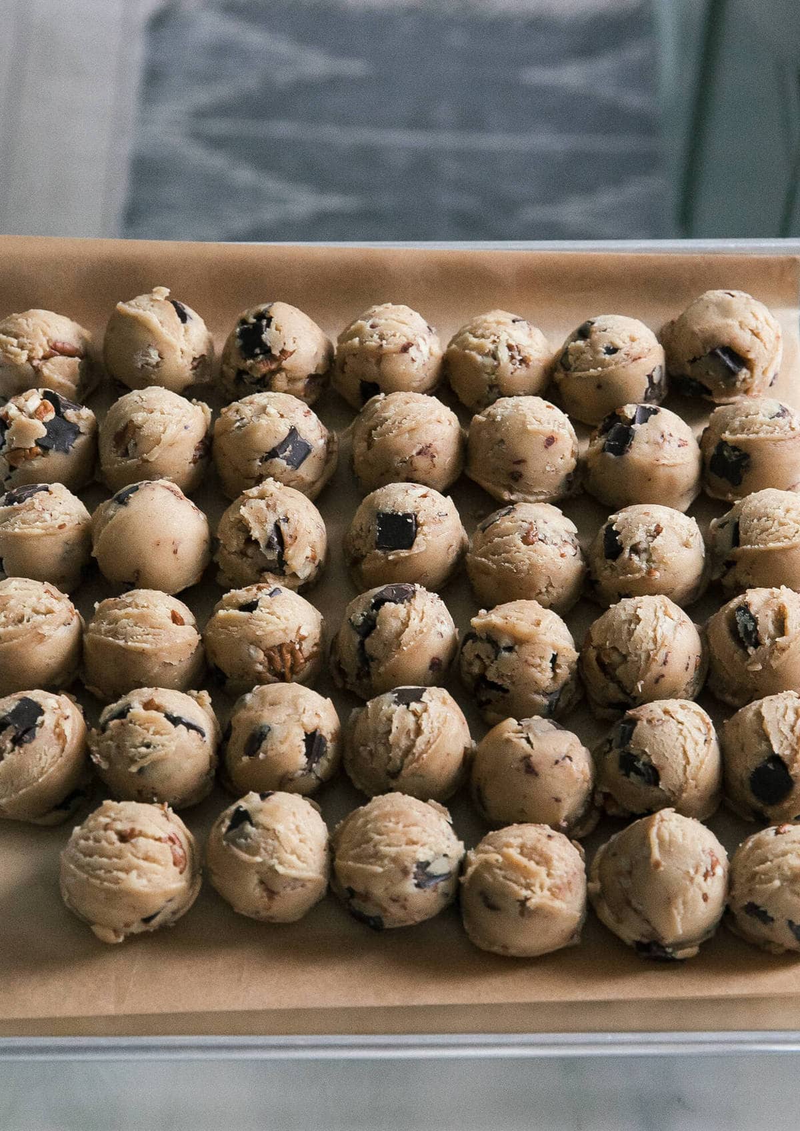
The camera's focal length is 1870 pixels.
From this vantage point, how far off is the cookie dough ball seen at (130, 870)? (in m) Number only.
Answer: 0.562
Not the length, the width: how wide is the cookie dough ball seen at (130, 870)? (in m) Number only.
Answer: 0.043
